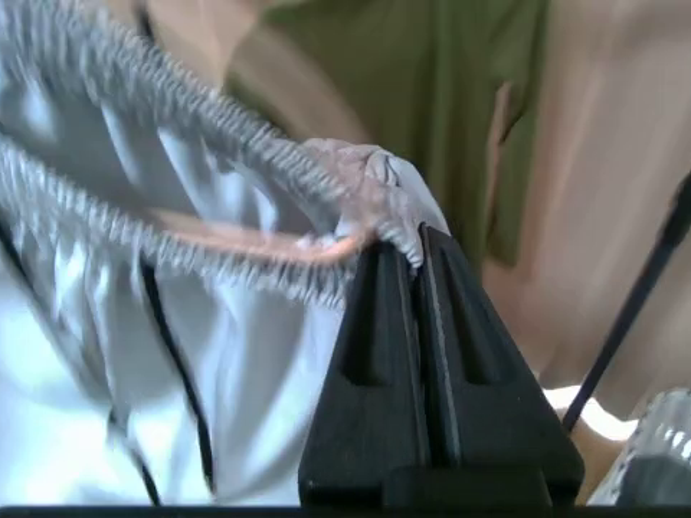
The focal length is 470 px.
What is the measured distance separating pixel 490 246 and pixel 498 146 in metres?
0.186

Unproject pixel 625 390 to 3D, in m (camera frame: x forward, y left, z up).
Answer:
(0.763, -0.476, -0.224)

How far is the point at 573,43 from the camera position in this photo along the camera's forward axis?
2.058ft

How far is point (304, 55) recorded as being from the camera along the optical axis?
523 millimetres

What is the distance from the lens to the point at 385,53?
55.3cm

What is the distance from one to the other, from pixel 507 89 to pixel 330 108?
0.216m

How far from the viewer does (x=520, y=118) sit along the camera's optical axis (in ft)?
1.918

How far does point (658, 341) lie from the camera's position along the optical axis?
702mm

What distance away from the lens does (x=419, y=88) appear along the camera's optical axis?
1.909 feet

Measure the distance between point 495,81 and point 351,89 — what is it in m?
0.173

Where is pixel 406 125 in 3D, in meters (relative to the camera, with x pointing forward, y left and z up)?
(0.614, -0.081, 0.176)

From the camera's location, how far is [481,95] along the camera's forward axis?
556 millimetres

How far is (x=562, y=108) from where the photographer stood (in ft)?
2.291

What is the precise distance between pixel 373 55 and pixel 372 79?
0.095ft

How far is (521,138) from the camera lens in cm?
59.8

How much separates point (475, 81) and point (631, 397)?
59.5 centimetres

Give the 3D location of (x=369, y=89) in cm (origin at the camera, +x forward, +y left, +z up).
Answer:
(57.6, -3.0, 20.9)
